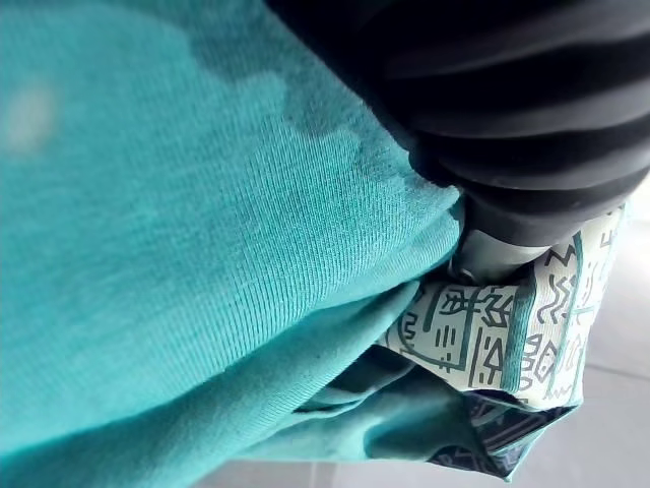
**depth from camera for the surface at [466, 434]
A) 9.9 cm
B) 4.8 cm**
A

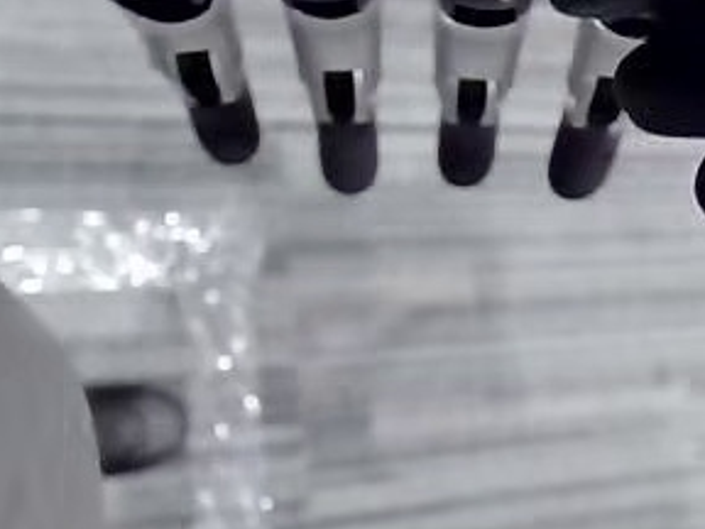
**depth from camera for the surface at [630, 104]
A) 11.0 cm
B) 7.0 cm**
B

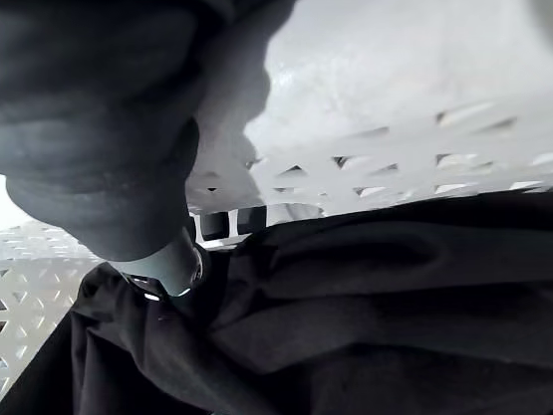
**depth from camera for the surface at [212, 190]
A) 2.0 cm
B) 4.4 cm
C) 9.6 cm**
C

